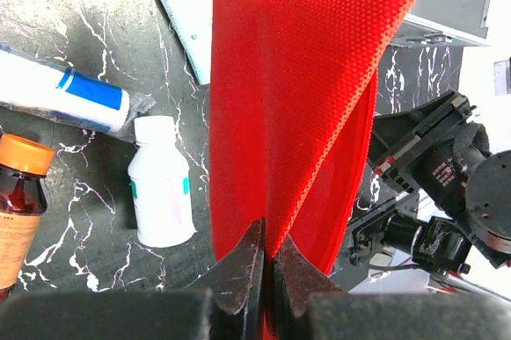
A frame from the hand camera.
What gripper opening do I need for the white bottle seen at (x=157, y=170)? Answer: 0.042 m
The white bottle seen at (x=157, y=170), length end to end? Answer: 0.102 m
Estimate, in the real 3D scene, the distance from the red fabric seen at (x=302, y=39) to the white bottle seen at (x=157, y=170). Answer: 0.190 m
